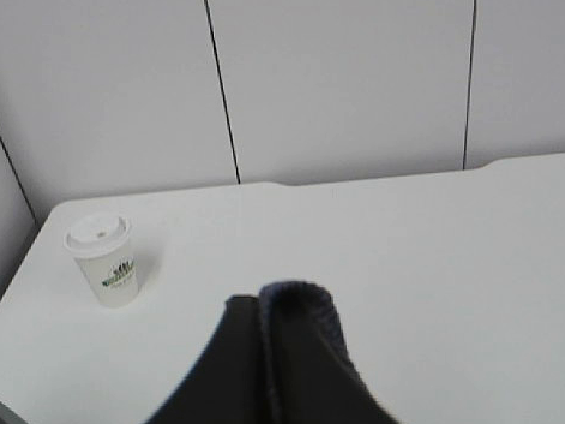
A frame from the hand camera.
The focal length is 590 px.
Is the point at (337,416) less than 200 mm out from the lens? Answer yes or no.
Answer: yes
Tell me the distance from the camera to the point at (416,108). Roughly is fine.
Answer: 1014 mm
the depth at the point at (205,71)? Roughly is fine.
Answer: 969 mm
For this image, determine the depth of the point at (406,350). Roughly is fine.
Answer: 738 mm
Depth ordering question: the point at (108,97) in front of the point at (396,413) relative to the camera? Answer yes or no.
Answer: no
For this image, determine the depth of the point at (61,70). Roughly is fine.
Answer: 964 mm
